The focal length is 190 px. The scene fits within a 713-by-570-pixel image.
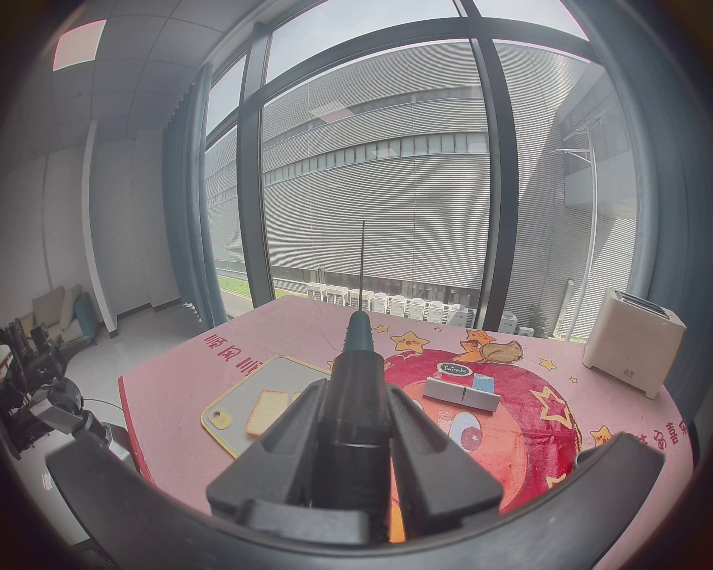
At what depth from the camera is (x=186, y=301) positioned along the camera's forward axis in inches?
90.34

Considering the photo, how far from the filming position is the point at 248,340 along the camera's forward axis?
41.7cm

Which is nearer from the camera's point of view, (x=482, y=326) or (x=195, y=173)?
(x=482, y=326)

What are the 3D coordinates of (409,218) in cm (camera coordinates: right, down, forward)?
(23.9, -30.6, 83.6)

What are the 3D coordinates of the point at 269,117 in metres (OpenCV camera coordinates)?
(-0.605, -1.173, 1.006)

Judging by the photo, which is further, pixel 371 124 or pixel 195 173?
pixel 195 173

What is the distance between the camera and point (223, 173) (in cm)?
134.6

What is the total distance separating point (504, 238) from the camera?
543mm

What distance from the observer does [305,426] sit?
0.056m

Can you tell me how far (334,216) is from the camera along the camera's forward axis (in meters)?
1.013

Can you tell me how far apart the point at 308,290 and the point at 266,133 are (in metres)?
1.158

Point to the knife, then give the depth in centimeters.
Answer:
(361,333), 8.2 centimeters

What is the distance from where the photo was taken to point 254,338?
1.402 ft

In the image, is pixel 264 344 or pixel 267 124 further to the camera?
pixel 267 124

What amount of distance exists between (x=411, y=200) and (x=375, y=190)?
181 millimetres

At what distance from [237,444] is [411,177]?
98.9 centimetres

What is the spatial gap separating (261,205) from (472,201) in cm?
130.9

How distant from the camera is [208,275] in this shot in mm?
1502
